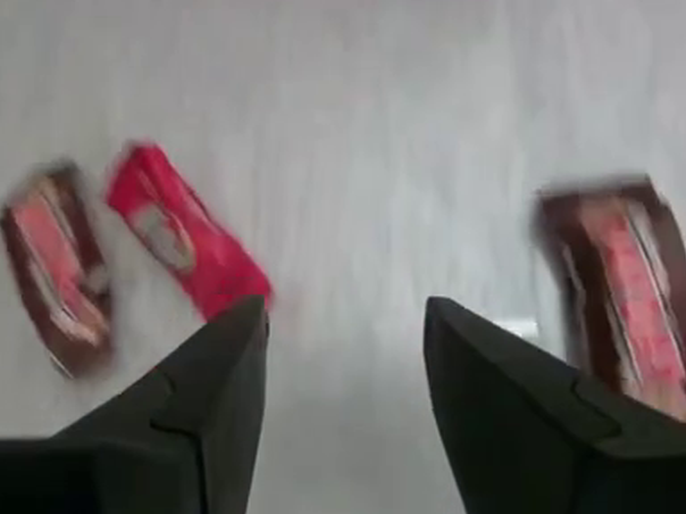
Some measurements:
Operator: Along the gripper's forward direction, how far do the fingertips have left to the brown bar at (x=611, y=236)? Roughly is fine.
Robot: 79 mm
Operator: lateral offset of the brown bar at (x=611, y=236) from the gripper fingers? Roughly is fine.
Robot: Right by 94 mm
